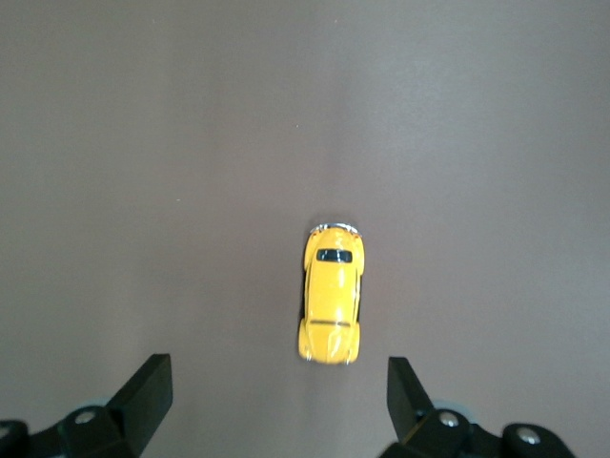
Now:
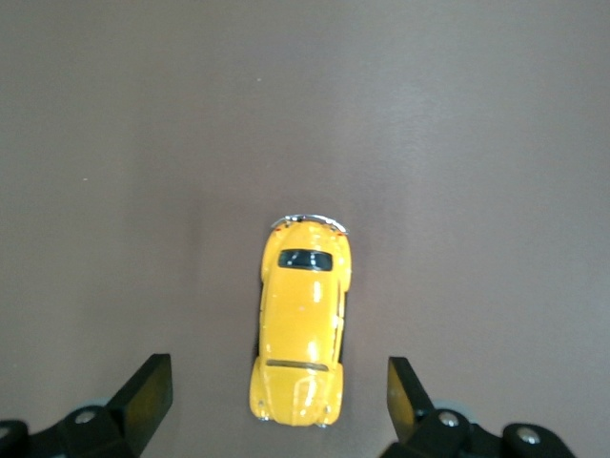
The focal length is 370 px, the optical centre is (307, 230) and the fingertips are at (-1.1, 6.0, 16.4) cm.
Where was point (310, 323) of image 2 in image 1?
[337, 298]
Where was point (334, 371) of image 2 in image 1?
[353, 327]
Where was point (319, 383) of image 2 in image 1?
[344, 335]
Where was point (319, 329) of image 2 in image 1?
[343, 301]
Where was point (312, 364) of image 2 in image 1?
[339, 322]
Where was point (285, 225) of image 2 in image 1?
[319, 231]
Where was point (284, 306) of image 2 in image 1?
[321, 287]
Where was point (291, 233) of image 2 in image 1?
[323, 236]
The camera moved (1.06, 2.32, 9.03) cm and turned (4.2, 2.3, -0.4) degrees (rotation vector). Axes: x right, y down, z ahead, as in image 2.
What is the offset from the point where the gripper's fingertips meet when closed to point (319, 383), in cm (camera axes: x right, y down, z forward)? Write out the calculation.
Match in image 1: (344, 335)
Lens distortion: small, but the point shifts too little to triangulate reliably
Estimated depth ≈ 17.1 cm
Right of the camera = (x - centre x) × depth / focal length = (319 - 307) × 17.1 / 370 = 0.6 cm
Down from the camera = (y - centre y) × depth / focal length = (383 - 230) × 17.1 / 370 = 7.1 cm
Offset = (right, down, depth) - fingertips = (0.6, 7.1, 17.1) - (-1.1, 6.0, 16.4) = (1.7, 1.1, 0.7) cm
Between the fingers? maybe
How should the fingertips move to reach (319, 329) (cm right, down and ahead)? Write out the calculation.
Match in image 1: (343, 301)
Lens distortion: small
Corrected for the turn = (343, 301) rotated by (-4.2, -2.3, 0.4) degrees = (328, 330)
Parallax in x = 328 - 319 = 9 px, too small to triangulate
Estimated depth ≈ 17.3 cm
Right of the camera = (x - centre x) × depth / focal length = (319 - 307) × 17.3 / 370 = 0.6 cm
Down from the camera = (y - centre y) × depth / focal length = (329 - 230) × 17.3 / 370 = 4.6 cm
Offset = (right, down, depth) - fingertips = (0.6, 4.6, 17.3) - (-1.1, 6.0, 16.4) = (1.7, -1.4, 0.9) cm
Between the fingers? maybe
